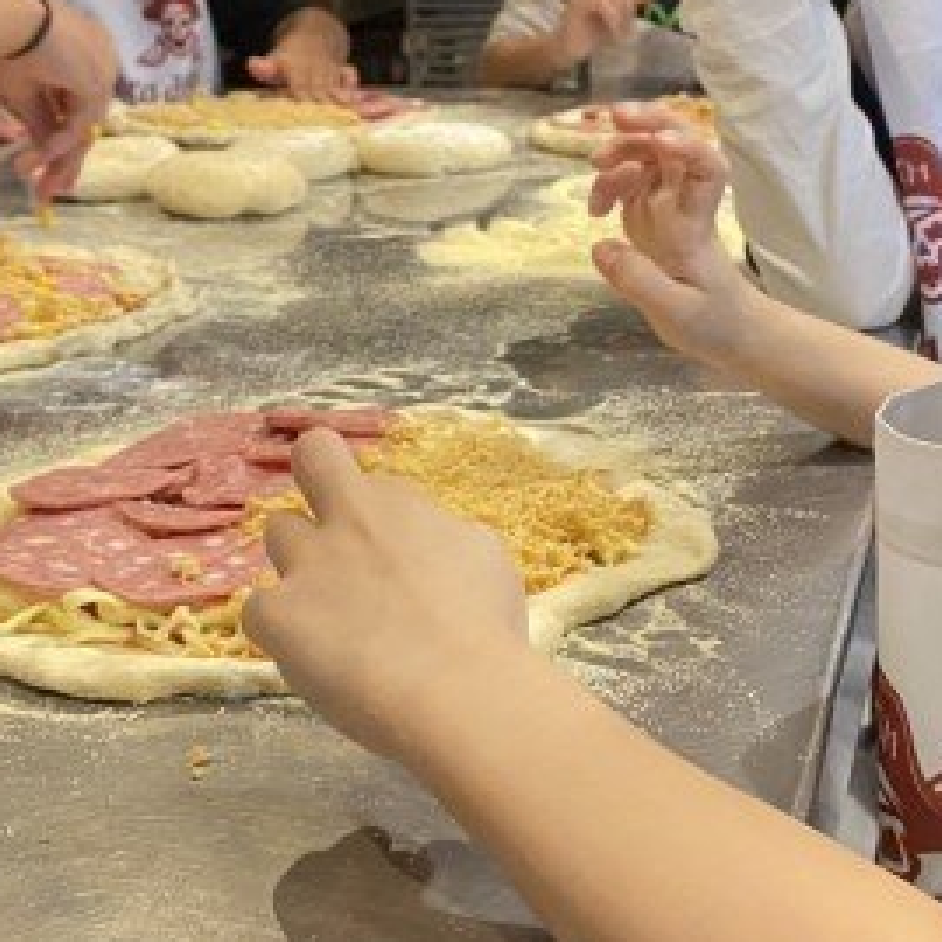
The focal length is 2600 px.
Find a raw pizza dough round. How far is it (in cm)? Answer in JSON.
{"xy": [148, 681], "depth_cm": 81.2}
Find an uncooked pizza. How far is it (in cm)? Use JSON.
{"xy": [201, 520], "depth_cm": 93.0}
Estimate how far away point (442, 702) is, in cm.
67.6
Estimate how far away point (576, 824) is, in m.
0.639
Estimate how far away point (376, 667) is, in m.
0.694
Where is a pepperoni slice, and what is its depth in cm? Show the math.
Position in the image: (96, 485)
Opposite edges: (12, 495), (183, 474)
Apparent span = sqrt((183 - 12)^2 + (495 - 474)^2) = 172 px
Actual span ≈ 6.4 cm
Depth = focal length * actual span / apparent span = 2600 * 6.4 / 172 = 96.7 cm
